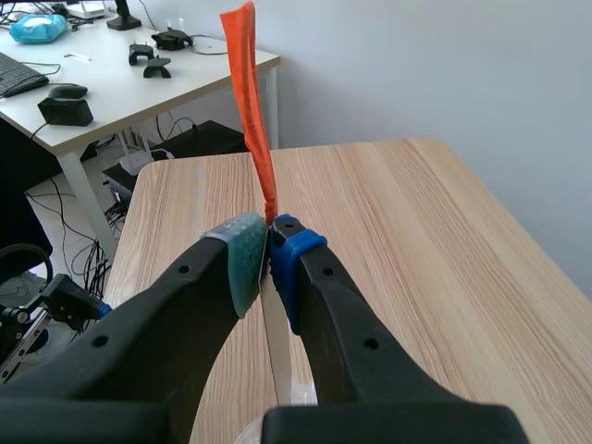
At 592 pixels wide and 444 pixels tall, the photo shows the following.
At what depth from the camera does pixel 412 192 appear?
62.3 centimetres

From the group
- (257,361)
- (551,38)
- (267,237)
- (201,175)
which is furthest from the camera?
(551,38)

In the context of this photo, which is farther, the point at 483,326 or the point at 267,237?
the point at 483,326

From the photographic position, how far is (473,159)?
0.945 metres

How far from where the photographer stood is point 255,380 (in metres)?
0.380

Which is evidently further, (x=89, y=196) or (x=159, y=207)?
(x=89, y=196)

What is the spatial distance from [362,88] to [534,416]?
0.910 m

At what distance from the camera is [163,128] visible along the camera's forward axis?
1.564 m

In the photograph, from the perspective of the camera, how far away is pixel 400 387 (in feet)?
0.189

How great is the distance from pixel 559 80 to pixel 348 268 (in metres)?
0.631

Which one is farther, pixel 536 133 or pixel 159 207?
pixel 536 133

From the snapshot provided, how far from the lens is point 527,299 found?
0.462 meters

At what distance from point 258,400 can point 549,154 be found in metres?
0.826

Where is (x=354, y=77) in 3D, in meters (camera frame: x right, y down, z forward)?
(0.154, -0.416, 1.049)

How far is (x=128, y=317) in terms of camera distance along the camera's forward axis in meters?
0.069

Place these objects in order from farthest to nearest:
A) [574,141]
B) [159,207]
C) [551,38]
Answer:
1. [574,141]
2. [551,38]
3. [159,207]

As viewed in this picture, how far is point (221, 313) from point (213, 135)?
1260 mm

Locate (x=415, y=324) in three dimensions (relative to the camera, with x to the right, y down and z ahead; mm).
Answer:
(137, 125, 433)

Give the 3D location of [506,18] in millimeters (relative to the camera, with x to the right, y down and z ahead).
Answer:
(425, -418, 741)

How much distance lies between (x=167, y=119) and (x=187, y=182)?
3.326ft

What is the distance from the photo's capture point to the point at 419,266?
501mm

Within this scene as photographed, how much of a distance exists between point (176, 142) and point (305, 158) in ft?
2.342

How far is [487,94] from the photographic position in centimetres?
83.9
